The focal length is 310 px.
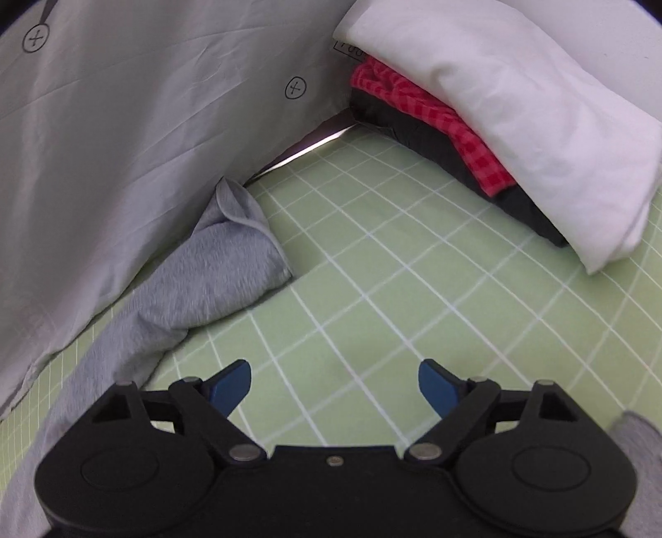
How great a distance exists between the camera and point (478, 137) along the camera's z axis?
0.634ft

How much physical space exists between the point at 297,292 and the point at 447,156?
172 mm

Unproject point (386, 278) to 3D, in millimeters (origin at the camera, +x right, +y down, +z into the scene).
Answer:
(33, -7, 215)

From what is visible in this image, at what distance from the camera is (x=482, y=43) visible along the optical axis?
6.18 inches

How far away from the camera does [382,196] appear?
0.267 metres

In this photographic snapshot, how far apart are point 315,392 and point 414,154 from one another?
0.252 metres

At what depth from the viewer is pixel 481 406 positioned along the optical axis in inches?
2.86

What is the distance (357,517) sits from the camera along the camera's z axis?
0.130 ft

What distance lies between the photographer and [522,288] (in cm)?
18.2

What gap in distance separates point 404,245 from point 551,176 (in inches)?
4.75

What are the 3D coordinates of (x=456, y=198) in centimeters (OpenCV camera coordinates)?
(10.2, -7.7, 24.5)

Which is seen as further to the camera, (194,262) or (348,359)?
(194,262)

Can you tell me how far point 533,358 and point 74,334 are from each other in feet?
1.489

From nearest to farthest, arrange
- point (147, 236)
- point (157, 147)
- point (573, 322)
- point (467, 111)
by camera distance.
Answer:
point (573, 322) → point (467, 111) → point (157, 147) → point (147, 236)

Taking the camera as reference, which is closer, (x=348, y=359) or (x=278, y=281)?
(x=348, y=359)

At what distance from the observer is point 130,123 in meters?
0.198

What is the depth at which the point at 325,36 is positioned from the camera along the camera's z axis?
0.243 metres

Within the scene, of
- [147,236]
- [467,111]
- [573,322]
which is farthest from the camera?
[147,236]

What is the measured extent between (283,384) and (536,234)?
21.6 centimetres

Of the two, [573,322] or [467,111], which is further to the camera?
[467,111]

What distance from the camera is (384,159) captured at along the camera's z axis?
30.2cm

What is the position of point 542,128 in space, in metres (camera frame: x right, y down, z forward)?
(0.127, -0.099, 0.142)

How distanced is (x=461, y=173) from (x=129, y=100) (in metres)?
0.296
